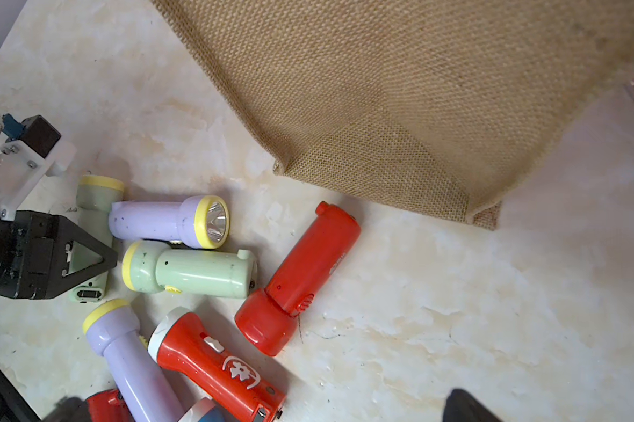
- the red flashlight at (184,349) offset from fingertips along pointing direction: 15.5 cm
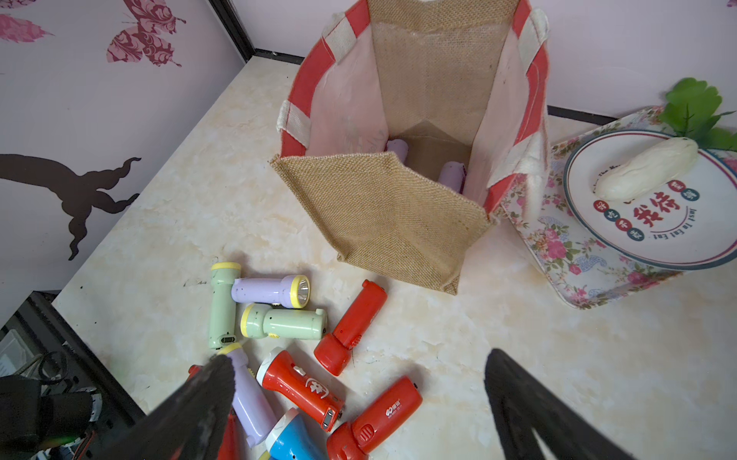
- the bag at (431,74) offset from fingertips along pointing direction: 32.0 cm
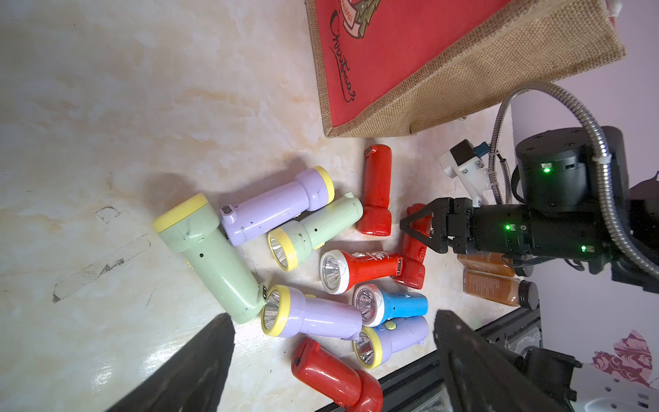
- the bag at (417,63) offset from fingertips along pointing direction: 16.4 cm
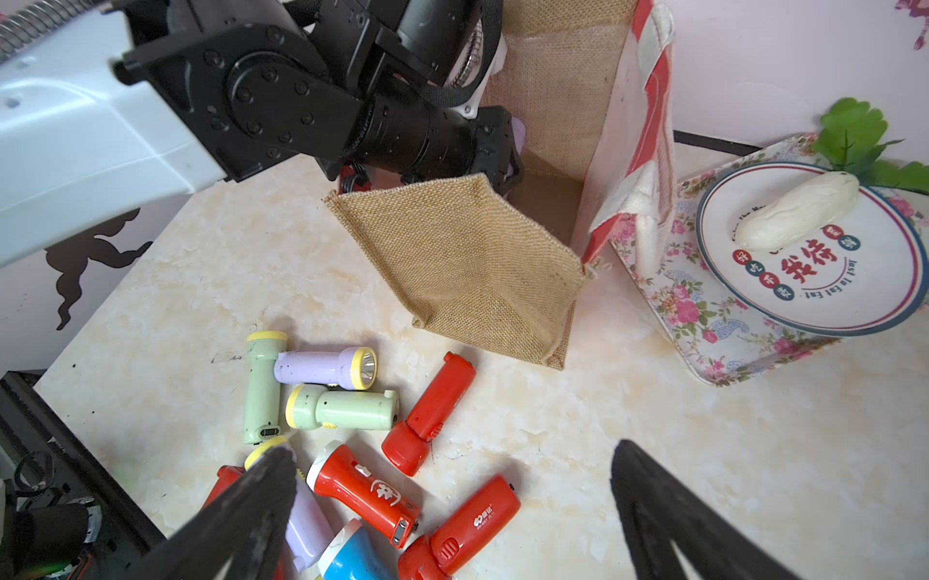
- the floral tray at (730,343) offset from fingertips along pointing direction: 22.2 cm
